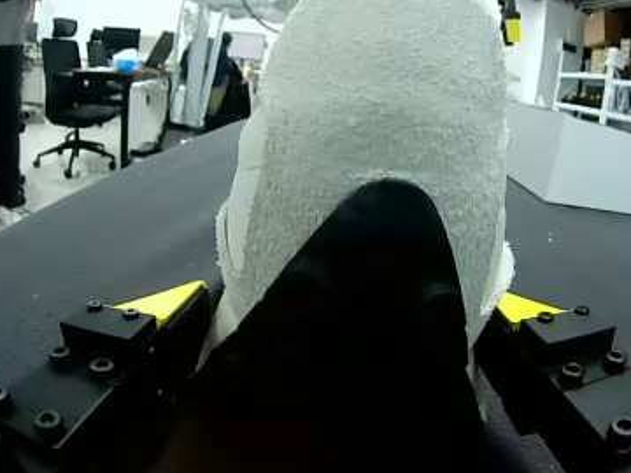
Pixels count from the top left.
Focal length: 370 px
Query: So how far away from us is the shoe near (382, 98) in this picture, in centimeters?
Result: Maybe 6.3 cm.
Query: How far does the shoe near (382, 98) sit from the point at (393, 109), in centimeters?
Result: Looks like 0.3 cm.
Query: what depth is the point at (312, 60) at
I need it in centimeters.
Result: That's 6.5 cm.
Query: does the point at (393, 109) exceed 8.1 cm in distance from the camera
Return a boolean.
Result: False
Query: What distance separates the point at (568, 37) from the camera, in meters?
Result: That's 3.612 m.
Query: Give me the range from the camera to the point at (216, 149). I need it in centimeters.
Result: Looks like 37.9 cm.
